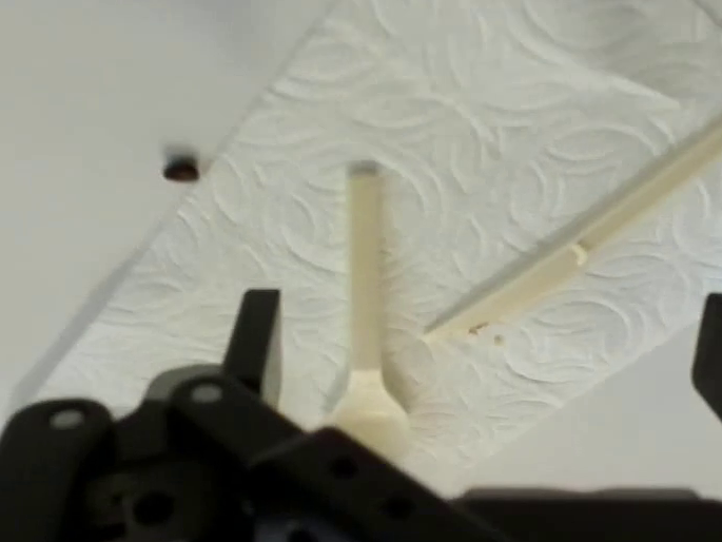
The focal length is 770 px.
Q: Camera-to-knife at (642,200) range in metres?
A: approx. 0.250 m
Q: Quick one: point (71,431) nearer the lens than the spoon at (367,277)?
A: yes
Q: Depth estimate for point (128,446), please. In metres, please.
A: approx. 0.111 m
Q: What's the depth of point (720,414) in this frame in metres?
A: approx. 0.155 m
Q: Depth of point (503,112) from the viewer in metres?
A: approx. 0.225 m
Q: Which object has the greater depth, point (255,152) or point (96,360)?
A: point (96,360)
